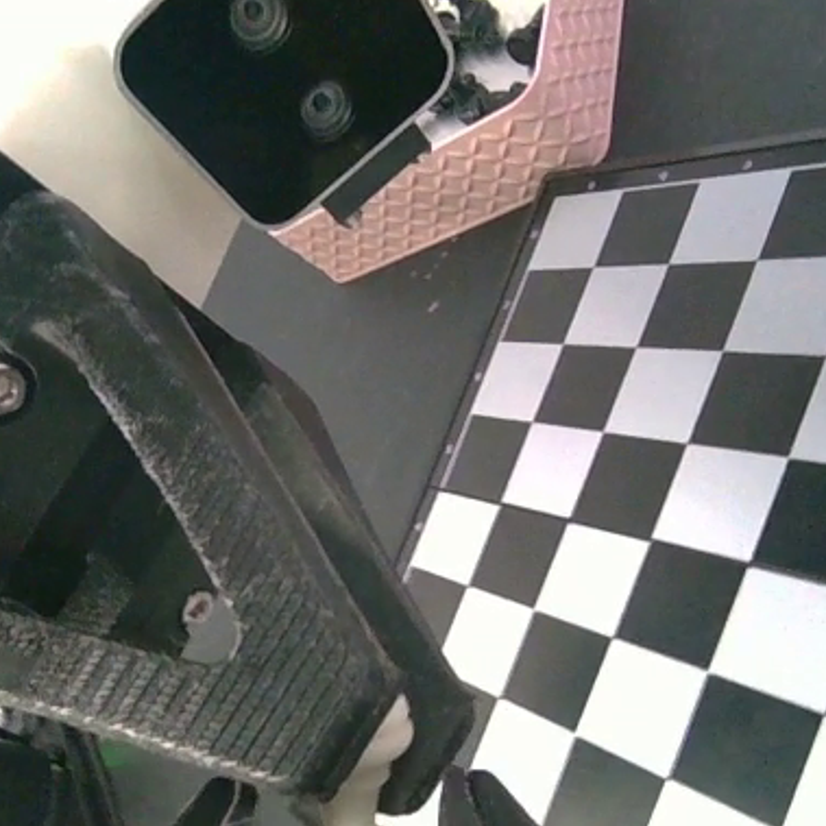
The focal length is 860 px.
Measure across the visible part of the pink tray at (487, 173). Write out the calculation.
Physical size ~ 17.2 cm
Edge pixels: (339, 280), (618, 41)
Apparent size = sqrt((618 - 339)**2 + (280 - 41)**2) = 367 px
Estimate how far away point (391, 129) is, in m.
0.136
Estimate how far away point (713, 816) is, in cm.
22.1
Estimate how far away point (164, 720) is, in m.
0.086
